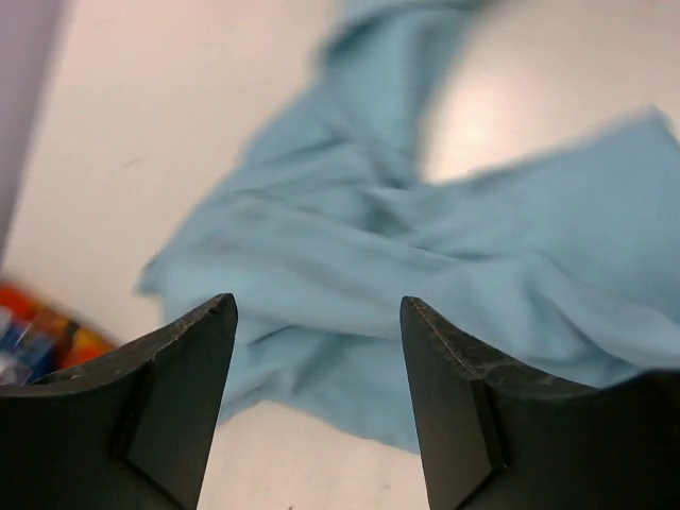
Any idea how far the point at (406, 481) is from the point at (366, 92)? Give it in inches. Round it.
Straight line: 13 in.
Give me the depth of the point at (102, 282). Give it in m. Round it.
Roughly 0.48 m from the viewpoint.
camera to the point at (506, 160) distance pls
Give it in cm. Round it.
Estimated at 32 cm.
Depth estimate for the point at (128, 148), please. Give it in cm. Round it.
I'd estimate 46 cm.
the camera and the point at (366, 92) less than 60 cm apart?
Yes.
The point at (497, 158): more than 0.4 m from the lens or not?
No.
